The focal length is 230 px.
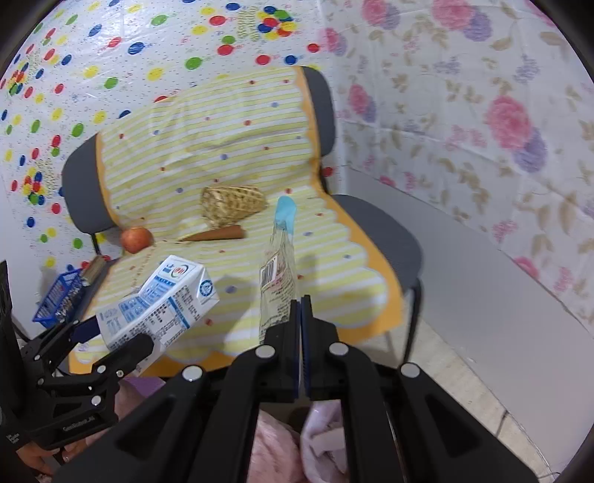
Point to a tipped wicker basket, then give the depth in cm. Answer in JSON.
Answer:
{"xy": [232, 204], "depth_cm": 45.2}

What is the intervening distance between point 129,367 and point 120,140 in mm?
566

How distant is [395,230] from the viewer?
36.4cm

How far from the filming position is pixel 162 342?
14.1cm

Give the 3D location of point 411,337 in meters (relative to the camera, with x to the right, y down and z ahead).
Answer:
(0.227, 0.171, 0.387)

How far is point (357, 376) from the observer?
0.06 metres

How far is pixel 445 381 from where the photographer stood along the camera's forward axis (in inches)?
20.07

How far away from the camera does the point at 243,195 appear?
1.572 ft

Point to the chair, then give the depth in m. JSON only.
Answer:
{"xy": [386, 230], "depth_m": 0.370}

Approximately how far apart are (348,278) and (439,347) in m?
0.58

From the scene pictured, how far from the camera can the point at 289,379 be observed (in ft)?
0.23

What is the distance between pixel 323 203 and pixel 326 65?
557 mm

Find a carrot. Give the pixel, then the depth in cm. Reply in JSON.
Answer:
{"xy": [217, 234], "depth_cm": 43.3}

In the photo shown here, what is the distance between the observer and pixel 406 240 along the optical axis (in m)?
0.34

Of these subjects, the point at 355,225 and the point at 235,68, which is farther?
the point at 235,68

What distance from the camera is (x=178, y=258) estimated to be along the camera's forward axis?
18.7 cm

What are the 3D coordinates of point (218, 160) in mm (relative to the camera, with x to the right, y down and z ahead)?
(-180, -208, 479)

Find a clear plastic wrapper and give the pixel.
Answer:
(279, 271)

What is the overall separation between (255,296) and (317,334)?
0.23 m

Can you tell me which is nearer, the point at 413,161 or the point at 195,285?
the point at 195,285

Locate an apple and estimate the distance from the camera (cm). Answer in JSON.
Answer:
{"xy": [136, 239], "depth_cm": 47.6}

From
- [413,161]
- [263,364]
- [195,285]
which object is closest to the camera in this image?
[263,364]
